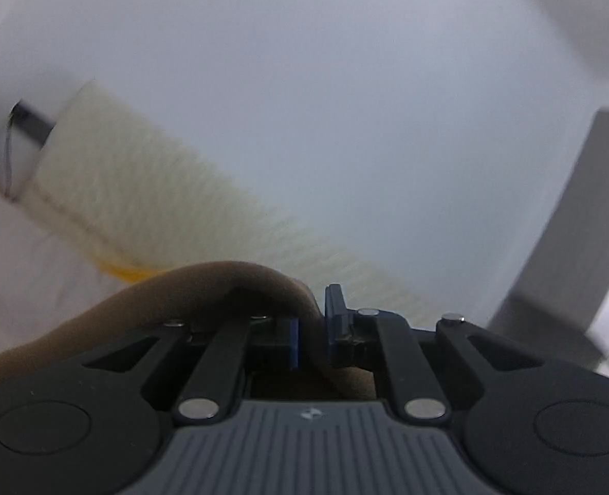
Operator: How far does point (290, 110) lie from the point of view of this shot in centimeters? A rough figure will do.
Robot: It's about 125 centimetres away.
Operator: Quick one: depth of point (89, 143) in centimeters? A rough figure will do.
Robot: Estimated at 103 centimetres.
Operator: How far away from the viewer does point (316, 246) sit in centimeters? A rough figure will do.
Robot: Maybe 134 centimetres.
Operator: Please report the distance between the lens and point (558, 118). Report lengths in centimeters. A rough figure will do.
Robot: Maybe 156 centimetres.
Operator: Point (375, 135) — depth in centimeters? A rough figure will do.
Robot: 136 centimetres.
